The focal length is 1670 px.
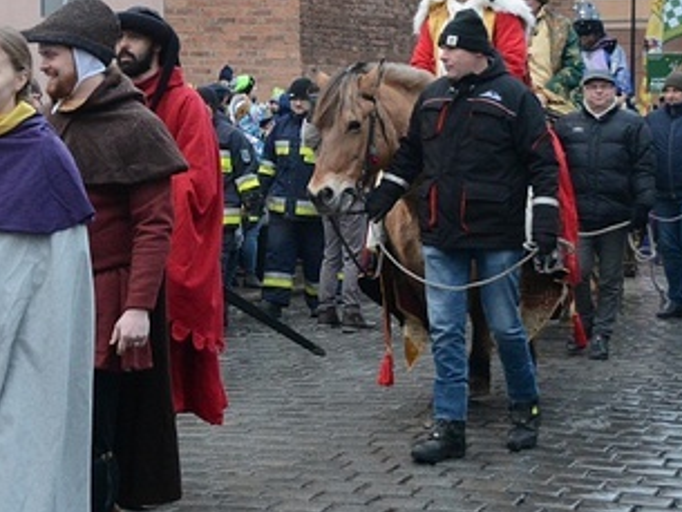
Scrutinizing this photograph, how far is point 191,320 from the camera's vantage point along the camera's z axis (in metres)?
6.46

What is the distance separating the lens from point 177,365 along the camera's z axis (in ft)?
21.7

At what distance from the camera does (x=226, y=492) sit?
7.50m

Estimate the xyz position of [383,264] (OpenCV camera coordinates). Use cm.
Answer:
(23, 5, 941)

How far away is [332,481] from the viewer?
7747 mm

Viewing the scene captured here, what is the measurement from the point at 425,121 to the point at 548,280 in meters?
1.42

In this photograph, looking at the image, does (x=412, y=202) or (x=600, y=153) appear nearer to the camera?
(x=412, y=202)

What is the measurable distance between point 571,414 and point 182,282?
3819 mm

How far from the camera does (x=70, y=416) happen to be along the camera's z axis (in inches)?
194

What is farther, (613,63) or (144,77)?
(613,63)

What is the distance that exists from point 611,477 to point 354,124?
2544mm

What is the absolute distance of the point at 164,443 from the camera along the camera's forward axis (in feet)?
19.9

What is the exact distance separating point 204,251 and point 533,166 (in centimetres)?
240

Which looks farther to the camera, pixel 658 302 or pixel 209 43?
pixel 209 43

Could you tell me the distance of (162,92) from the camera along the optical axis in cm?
654

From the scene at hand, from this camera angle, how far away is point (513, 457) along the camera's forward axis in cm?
837

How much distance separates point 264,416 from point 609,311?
11.7 ft

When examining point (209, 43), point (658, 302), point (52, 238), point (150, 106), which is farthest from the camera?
point (209, 43)

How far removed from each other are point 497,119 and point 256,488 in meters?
2.25

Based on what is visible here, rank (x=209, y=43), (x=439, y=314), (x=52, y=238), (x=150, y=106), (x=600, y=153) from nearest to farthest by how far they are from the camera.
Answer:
(x=52, y=238) → (x=150, y=106) → (x=439, y=314) → (x=600, y=153) → (x=209, y=43)

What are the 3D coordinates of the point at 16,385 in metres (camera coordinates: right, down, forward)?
(-0.93, 0.37, 4.74)

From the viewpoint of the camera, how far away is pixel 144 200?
5.63m

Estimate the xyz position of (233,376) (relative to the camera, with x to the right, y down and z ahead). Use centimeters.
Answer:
(-72, 81, 1127)
